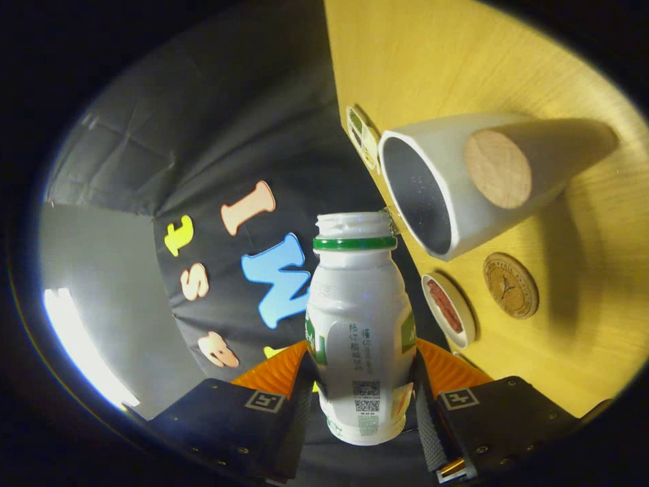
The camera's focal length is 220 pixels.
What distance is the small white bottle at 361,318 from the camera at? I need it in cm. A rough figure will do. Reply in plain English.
The estimated depth of the small white bottle at 361,318 from the camera is 9 centimetres.
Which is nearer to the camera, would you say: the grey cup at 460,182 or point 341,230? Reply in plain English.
In this photo, of the grey cup at 460,182 and point 341,230, the one closer to the camera is the grey cup at 460,182.
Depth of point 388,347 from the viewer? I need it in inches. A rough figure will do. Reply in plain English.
From where the picture was taken, point 388,347 is about 3 inches away.
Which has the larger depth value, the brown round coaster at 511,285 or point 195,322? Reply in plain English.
Ranking the brown round coaster at 511,285 and point 195,322 by depth, the farther comes out as point 195,322.
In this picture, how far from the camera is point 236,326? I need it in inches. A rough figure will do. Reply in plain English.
From the viewpoint of this photo, point 236,326 is 33 inches away.
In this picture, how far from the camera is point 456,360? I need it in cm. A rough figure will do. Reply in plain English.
Point 456,360 is at a depth of 8 centimetres.
